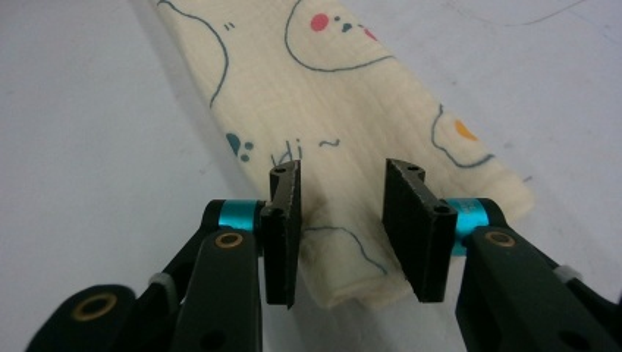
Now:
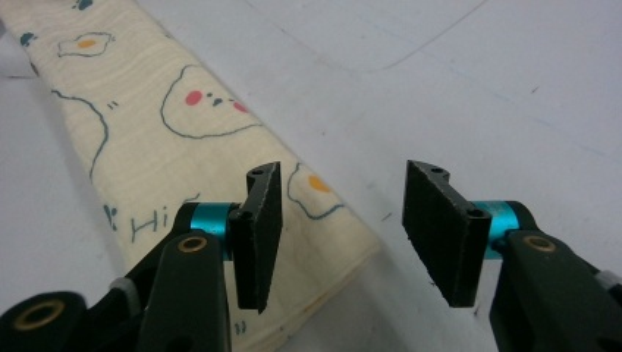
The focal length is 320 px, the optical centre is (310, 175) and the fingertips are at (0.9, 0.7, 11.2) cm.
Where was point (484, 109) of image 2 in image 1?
out of view
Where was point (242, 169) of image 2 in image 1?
[381, 109]
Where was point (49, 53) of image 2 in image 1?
out of view
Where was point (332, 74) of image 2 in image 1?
[464, 21]
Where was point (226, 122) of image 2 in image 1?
[359, 52]
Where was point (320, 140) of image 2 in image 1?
[451, 89]
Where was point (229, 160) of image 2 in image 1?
[366, 98]
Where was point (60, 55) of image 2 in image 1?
out of view
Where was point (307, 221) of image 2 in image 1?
[455, 169]
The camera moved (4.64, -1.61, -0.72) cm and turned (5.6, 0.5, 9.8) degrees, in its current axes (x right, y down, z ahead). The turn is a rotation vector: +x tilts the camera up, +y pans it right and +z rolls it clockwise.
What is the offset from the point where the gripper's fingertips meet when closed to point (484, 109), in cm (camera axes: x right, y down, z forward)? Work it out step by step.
Match in image 1: out of view, so can't triangulate
Estimated depth ≈ 13.9 cm
Right of the camera = (x - centre x) × depth / focal length = (484 - 310) × 13.9 / 320 = 7.6 cm
Down from the camera = (y - centre y) × depth / focal length = (109 - 175) × 13.9 / 320 = -2.9 cm
Offset = (right, down, depth) - fingertips = (7.6, -2.9, 13.9) - (0.9, 0.7, 11.2) = (6.7, -3.6, 2.7) cm
Between the fingers? no
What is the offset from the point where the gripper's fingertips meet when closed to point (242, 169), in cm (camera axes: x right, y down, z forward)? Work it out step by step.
Match in image 1: (381, 109)
Lens distortion: small
Without the rotation = (381, 109) rotated by (-5.6, -0.5, -9.8) degrees = (368, 130)
Shift in x = 368 - 242 = 126 px
Pixels from centre = 368 - 310 = 58 px
Depth = (focal length × move right - pixels from centre × move ahead) / shift = (320 × 4.64 - 58 × (-0.72)) / 126 = (1484.8 - (-41.76)) / 126 = 1526.56 / 126 = 12.1 cm
Right of the camera = (x - centre x) × depth / focal length = (242 - 310) × 12.1 / 320 = -2.6 cm
Down from the camera = (y - centre y) × depth / focal length = (169 - 175) × 12.1 / 320 = -0.2 cm
Offset = (right, down, depth) - fingertips = (-2.6, -0.2, 12.1) - (0.9, 0.7, 11.2) = (-3.5, -0.9, 0.9) cm
Between the fingers? maybe
